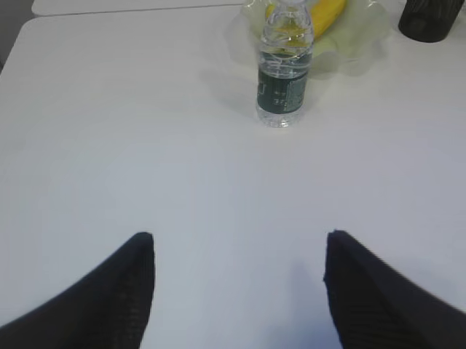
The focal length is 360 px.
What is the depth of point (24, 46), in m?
0.583
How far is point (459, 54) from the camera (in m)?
0.555
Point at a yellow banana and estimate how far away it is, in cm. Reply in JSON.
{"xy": [325, 11], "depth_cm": 55.4}
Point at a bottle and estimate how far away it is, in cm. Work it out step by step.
Location: (287, 40)
Opposite edges: (258, 60), (309, 66)
Size in the image = √((309 − 258)² + (66 − 60)²) = 51 px
True size ≈ 5.7 cm
Depth = focal length × true size / size in the image = 360 × 5.7 / 51 = 40.2 cm
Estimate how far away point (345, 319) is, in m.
0.102
